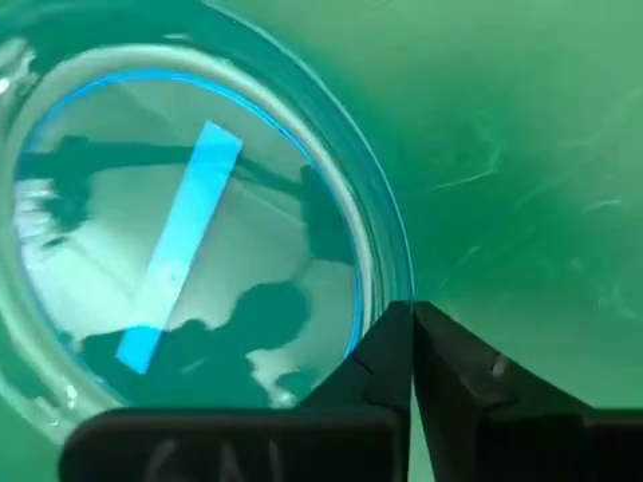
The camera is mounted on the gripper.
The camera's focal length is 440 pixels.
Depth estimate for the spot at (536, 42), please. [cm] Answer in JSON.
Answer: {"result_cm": 9.5}
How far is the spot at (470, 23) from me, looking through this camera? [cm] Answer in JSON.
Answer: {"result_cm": 9.9}
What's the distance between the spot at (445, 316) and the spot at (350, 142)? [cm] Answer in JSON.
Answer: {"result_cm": 5.2}
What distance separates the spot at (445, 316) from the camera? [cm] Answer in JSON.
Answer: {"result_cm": 9.3}
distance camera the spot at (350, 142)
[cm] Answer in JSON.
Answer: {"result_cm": 11.6}
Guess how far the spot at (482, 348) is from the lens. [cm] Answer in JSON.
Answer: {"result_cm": 7.5}
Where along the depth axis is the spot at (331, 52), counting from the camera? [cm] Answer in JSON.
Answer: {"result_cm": 11.1}
